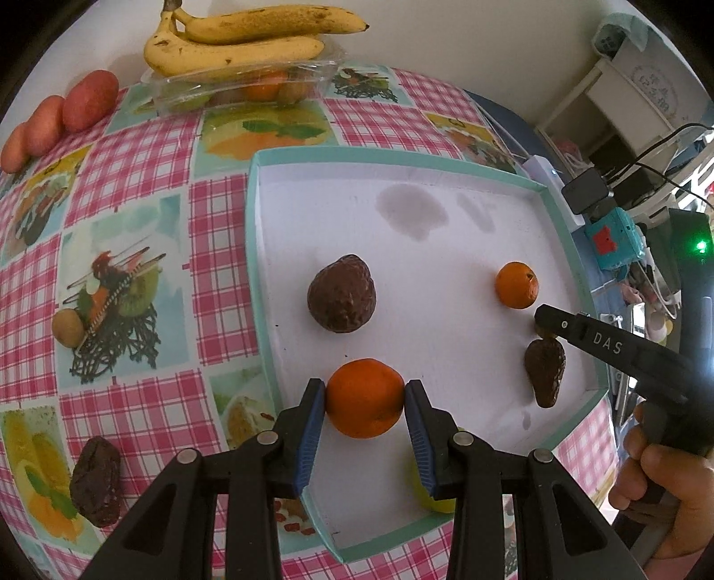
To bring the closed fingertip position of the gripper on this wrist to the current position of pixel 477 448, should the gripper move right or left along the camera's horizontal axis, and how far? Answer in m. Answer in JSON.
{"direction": "right", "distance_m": 0.035}

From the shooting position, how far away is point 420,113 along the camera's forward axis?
258 millimetres

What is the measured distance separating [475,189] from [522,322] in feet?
0.417

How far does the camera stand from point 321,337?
14.8 centimetres

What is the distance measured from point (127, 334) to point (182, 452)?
0.104 m

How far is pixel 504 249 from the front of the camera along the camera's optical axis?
21.3 centimetres

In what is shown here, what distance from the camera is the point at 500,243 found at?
0.698ft

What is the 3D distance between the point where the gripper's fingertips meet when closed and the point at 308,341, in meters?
0.038

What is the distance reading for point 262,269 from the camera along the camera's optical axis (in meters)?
0.145

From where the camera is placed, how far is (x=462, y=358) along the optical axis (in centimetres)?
17.1

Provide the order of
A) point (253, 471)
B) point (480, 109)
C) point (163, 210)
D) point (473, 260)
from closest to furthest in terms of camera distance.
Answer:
1. point (253, 471)
2. point (163, 210)
3. point (473, 260)
4. point (480, 109)

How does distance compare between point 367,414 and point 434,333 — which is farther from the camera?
point 434,333

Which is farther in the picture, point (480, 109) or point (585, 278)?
point (480, 109)

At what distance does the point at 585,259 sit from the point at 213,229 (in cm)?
42.8

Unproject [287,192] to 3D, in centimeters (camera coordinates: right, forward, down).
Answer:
(-4.9, 16.3, -7.9)

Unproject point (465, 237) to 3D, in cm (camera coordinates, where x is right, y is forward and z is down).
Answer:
(8.2, 20.0, -6.0)

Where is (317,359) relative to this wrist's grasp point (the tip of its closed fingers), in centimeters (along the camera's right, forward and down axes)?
(-2.3, 1.4, -1.0)

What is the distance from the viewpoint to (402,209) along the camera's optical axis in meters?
0.187

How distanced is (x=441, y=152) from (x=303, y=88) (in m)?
0.145

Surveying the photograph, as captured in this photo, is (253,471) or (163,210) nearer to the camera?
(253,471)

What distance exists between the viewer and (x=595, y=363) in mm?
206

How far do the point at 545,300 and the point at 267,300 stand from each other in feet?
0.772

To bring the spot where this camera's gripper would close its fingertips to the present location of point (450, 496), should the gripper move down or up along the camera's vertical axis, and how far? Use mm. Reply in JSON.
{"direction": "down", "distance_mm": 17}

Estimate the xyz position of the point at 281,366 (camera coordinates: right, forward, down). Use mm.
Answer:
(-42, 137, 28)

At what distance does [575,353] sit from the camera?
8.54 inches

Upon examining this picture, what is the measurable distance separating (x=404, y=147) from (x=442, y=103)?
177 mm

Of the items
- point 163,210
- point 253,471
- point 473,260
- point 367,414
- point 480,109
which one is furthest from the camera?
point 480,109
